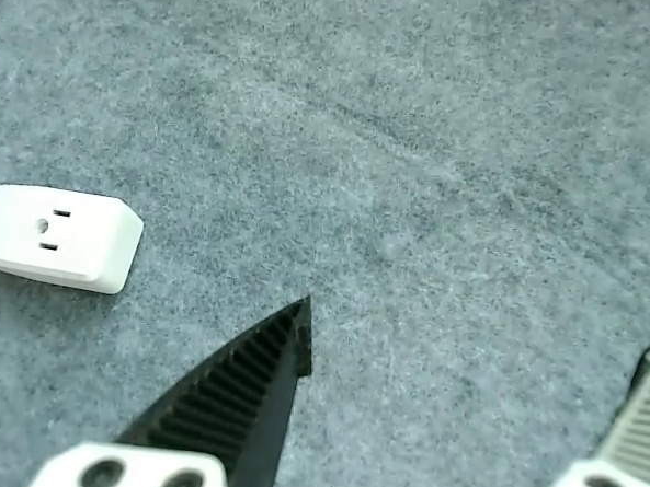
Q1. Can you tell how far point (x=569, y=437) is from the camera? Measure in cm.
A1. Estimated at 15.9 cm.

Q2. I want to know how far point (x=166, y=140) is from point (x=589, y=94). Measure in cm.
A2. approx 16.1 cm

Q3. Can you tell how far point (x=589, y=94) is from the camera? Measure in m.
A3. About 0.187 m.

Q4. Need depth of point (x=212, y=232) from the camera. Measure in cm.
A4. Estimated at 17.9 cm.

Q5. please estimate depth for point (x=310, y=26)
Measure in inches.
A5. 7.8 in, roughly.

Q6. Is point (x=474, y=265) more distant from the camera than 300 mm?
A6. No.

